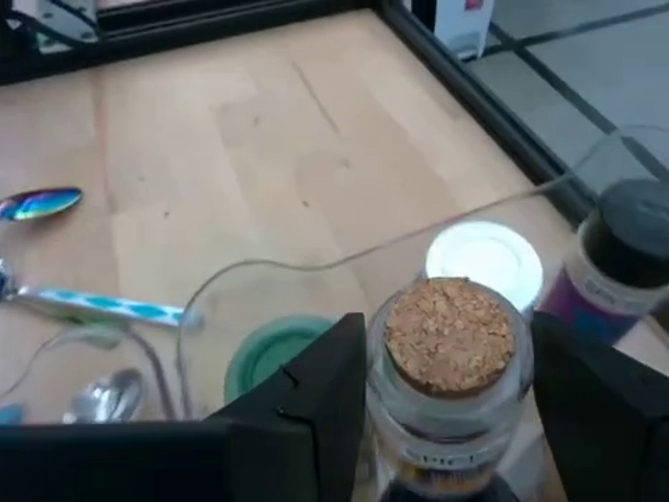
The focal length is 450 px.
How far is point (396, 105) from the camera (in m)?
0.41
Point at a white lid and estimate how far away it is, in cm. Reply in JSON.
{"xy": [484, 258], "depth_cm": 17.7}
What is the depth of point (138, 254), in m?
0.31
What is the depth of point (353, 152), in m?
0.37
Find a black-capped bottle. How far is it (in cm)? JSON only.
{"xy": [646, 229], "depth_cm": 17.9}
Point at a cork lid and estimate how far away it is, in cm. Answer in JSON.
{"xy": [452, 366], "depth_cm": 9.5}
